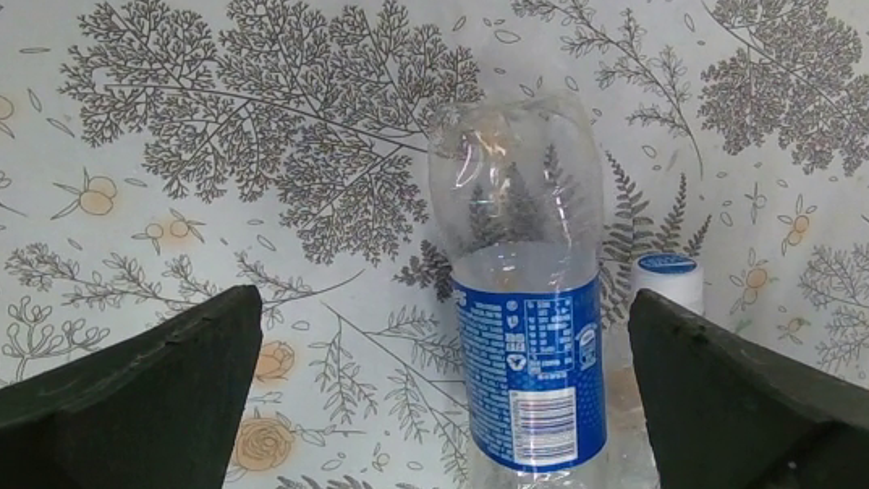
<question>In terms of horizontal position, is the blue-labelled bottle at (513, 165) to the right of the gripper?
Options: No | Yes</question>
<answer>Yes</answer>
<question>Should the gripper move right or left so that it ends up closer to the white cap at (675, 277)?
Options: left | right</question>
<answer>right</answer>
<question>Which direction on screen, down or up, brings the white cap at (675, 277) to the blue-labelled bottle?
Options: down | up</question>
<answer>up</answer>
